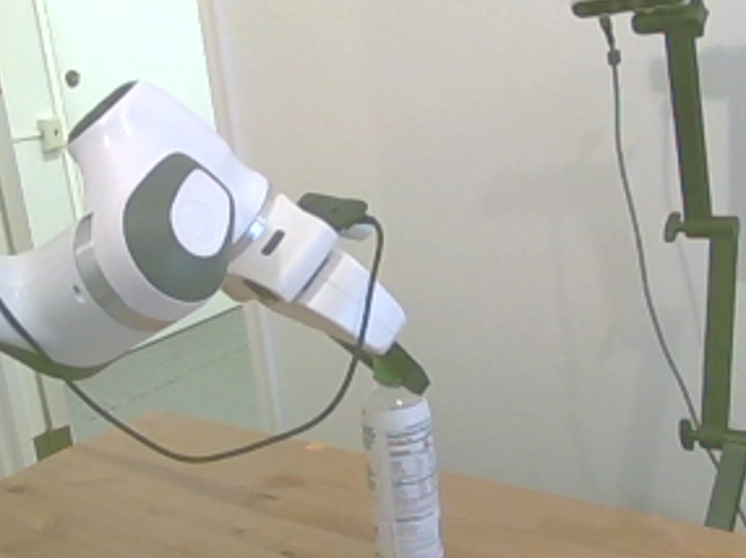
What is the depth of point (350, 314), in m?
0.735
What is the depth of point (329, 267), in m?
0.736
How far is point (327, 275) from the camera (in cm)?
73.4
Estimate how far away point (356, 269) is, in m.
0.735
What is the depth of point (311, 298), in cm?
73.1
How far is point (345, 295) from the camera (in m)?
0.733
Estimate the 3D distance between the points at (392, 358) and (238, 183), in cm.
20.0
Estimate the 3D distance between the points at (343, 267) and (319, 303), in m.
0.031
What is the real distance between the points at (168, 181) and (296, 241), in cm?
10.9
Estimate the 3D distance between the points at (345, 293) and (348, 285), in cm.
0.6
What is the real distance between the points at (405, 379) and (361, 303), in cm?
14.0
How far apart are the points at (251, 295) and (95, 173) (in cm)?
15.1
